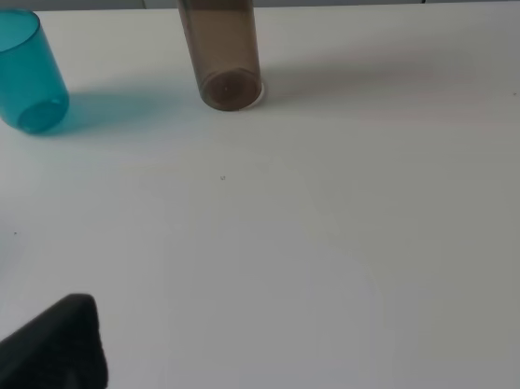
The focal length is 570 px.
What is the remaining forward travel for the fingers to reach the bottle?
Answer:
Approx. 11.8 inches
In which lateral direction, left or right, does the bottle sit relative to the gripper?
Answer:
Left
